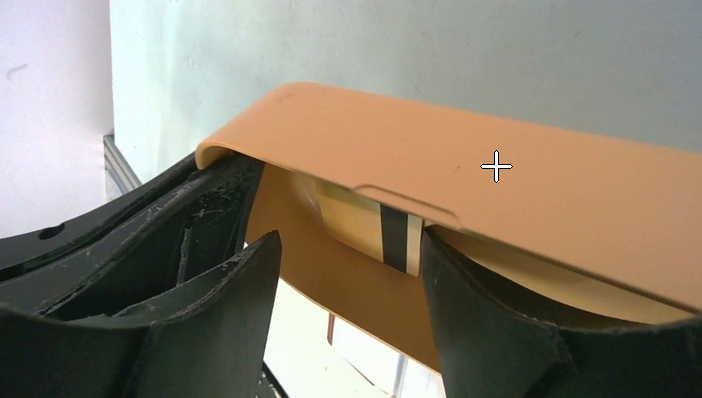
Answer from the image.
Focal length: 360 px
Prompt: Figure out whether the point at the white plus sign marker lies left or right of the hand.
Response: right

